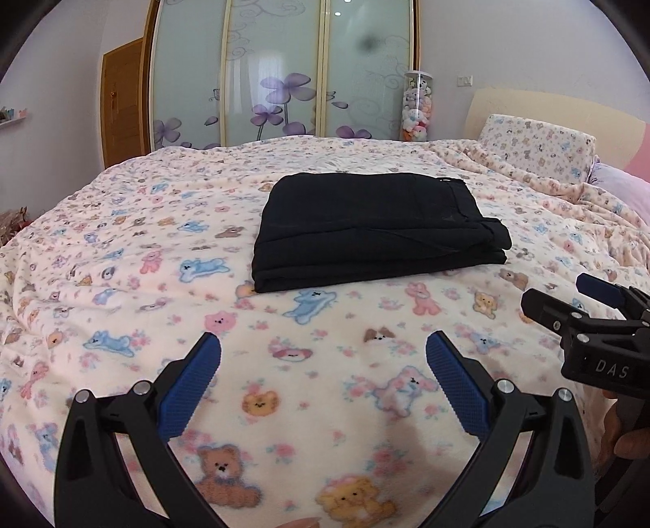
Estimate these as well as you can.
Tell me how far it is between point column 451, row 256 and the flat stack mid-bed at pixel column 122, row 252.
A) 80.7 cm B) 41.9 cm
B

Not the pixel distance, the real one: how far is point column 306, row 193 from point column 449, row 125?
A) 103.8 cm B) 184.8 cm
B

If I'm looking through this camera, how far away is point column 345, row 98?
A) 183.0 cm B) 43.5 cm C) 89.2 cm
A

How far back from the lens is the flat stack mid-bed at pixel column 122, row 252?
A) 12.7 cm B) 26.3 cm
B

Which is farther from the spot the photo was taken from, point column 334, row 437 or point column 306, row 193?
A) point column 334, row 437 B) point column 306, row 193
B

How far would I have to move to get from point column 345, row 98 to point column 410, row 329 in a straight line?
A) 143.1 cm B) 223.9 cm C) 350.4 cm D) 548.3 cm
B

